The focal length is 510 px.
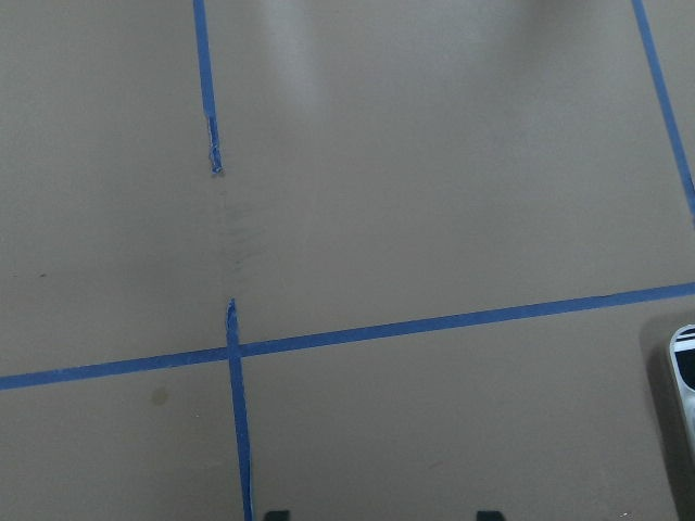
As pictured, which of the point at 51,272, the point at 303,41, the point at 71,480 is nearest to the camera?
the point at 71,480

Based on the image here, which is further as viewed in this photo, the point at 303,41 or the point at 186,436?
the point at 303,41

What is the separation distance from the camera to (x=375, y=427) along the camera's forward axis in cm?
39.3

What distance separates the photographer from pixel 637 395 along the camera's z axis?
1.320 ft

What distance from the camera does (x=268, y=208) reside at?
420 mm

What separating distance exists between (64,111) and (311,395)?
317mm

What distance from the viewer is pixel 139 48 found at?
17.35 inches

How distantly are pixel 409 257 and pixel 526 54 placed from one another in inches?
8.45

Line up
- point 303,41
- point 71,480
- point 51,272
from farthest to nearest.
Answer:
point 303,41 → point 51,272 → point 71,480

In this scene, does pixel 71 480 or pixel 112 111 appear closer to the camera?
pixel 71 480

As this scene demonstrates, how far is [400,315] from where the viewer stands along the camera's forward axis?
1.340 feet

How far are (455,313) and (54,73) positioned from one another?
39.8 cm

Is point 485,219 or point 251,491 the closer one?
point 251,491

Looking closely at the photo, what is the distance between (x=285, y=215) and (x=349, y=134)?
9.0cm

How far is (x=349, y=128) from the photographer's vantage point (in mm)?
434

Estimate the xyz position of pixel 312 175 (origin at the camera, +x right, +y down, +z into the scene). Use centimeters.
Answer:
(-3.0, -7.4, 42.6)

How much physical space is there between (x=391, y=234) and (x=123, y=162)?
9.15 inches

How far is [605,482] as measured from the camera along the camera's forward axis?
39.0cm

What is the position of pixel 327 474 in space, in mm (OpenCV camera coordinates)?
(-16, 162, 386)

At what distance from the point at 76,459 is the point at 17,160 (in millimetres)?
248

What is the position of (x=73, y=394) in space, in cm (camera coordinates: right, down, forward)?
(-21.2, 10.1, 39.0)

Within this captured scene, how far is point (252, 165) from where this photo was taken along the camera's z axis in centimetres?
42.6

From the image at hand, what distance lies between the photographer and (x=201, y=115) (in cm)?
43.2
